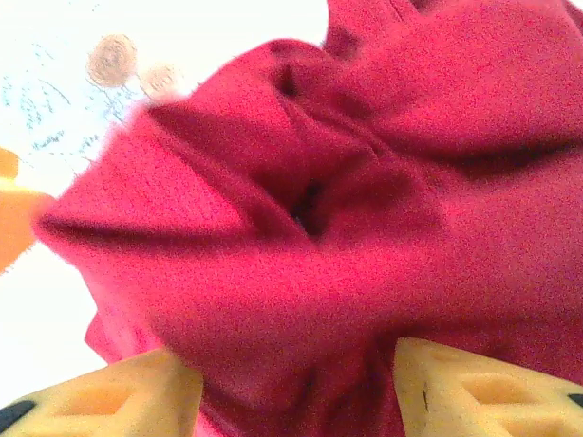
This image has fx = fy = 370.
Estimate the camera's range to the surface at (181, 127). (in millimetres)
approx. 90 millimetres
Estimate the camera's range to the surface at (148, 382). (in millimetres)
approx. 71 millimetres
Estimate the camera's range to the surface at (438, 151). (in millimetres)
approx. 113 millimetres
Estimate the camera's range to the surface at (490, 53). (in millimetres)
approx. 113 millimetres
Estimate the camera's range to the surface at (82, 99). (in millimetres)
approx. 236 millimetres
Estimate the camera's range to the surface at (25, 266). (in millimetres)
approx. 229 millimetres
